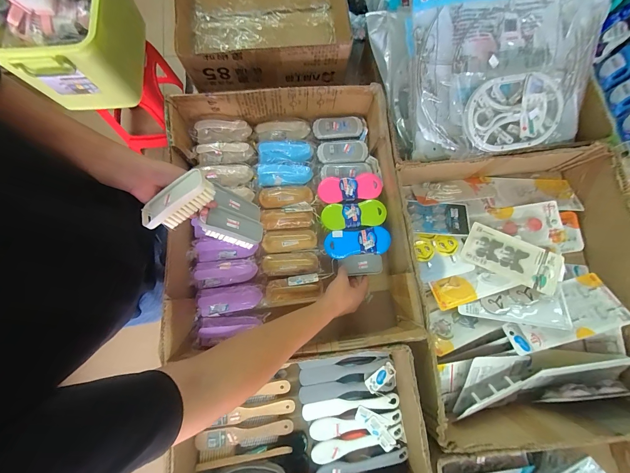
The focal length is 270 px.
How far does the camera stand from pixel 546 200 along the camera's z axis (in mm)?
653

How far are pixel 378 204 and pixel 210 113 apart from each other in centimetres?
47.2

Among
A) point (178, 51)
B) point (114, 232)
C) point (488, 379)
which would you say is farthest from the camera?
point (178, 51)

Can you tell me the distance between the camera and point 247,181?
2.206 feet

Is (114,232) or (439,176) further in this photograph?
(439,176)

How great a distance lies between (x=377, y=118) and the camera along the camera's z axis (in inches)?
25.75

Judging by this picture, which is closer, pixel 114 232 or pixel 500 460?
pixel 114 232

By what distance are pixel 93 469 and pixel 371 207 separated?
578 mm

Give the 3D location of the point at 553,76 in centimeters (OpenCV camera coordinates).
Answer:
(49.1, -32.9, 56.4)

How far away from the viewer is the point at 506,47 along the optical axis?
584 mm

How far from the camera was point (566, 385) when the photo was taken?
53.7 centimetres

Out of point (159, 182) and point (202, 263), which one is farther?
point (202, 263)

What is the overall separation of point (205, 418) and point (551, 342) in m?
0.651

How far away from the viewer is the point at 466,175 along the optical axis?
683 mm

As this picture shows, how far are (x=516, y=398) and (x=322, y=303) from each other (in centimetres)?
50.2

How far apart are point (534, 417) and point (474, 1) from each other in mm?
834

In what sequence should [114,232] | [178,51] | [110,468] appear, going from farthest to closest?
1. [178,51]
2. [114,232]
3. [110,468]

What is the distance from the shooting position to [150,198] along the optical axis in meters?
0.439

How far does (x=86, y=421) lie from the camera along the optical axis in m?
0.229

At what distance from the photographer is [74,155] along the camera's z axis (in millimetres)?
382

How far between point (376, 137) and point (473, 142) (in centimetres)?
20.6

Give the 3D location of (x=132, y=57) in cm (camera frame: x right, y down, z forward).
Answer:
(-70.8, -69.5, 106.5)

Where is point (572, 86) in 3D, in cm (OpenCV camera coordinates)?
(56.6, -33.1, 60.5)
